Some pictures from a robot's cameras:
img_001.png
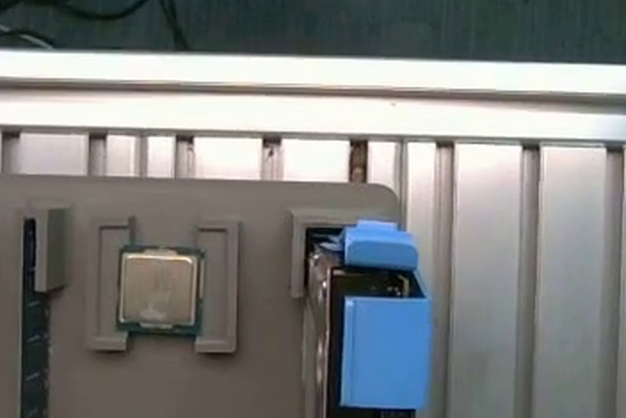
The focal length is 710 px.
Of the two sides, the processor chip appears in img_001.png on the left.
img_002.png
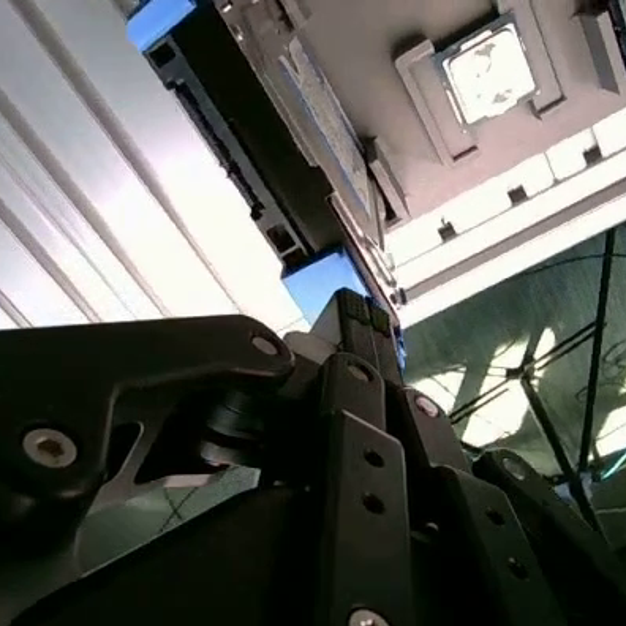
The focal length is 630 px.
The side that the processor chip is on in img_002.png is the right.
